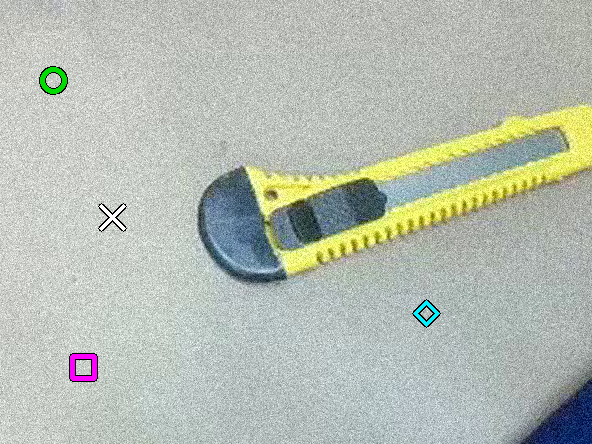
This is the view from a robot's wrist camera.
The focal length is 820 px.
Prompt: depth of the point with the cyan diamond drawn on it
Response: About 260 millimetres.

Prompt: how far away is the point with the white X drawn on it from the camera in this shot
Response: Approximately 256 millimetres.

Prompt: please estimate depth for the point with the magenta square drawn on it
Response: Estimated at 241 millimetres.

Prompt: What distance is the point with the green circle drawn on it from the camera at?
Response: It's 266 millimetres away.

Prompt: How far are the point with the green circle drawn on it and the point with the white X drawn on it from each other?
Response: Estimated: 54 millimetres.

